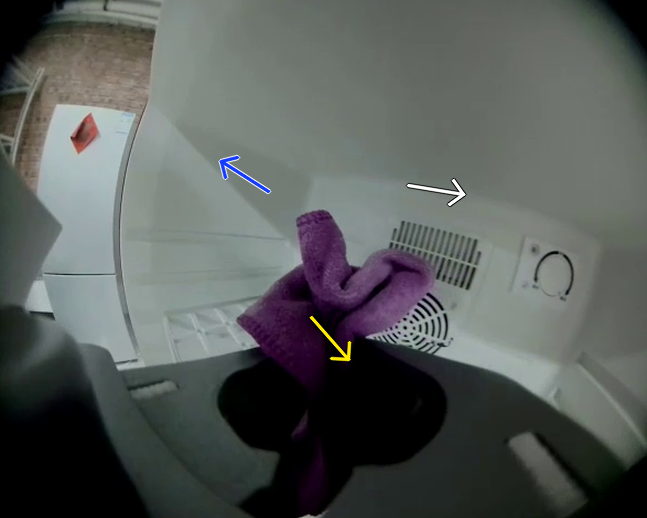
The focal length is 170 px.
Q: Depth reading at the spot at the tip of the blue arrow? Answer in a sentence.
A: That's 13.6 centimeters.
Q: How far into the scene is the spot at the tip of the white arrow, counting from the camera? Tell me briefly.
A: Roughly 10.1 centimeters.
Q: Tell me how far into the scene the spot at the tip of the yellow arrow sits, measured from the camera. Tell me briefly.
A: Close to 6.6 centimeters.
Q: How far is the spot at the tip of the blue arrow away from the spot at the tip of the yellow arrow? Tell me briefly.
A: 19.3 centimeters
